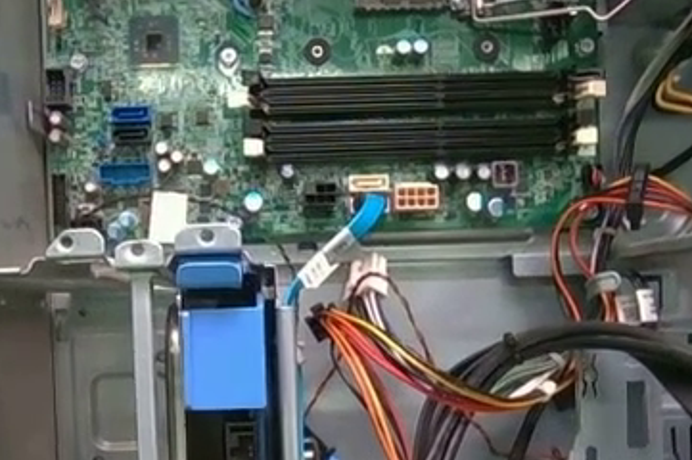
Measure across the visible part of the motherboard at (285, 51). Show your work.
Real size ~ 24.8 cm
Edges: (46, 51), (597, 51)
Apparent size = 597 - 46 = 551 px
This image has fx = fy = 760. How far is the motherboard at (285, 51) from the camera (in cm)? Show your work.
Distance = focal length * real size / apparent size = 760 * 24.8 / 551 = 34.2 cm
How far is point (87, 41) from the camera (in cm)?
34.1
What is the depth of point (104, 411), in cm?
36.0
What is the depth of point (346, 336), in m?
0.293
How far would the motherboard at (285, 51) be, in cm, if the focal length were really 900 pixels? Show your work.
Distance = focal length * real size / apparent size = 900 * 24.8 / 551 = 40.5 cm
